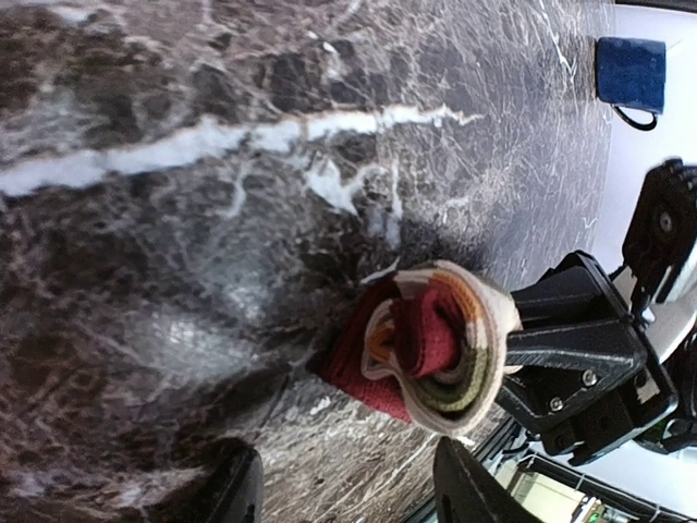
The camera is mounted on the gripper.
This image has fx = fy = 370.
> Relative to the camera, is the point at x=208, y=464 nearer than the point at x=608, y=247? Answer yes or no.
yes
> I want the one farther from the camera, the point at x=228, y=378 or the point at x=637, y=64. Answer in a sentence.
Of the point at x=228, y=378 and the point at x=637, y=64, the one with the larger depth is the point at x=637, y=64.
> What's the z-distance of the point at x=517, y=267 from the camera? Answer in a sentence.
The range from the camera to the point at x=517, y=267 is 21.9 cm.
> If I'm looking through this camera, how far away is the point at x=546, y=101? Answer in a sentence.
The distance from the camera to the point at x=546, y=101 comes out to 19.7 cm.
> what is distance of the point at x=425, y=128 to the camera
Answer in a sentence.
From the viewpoint of this photo, the point at x=425, y=128 is 11.1 cm away.
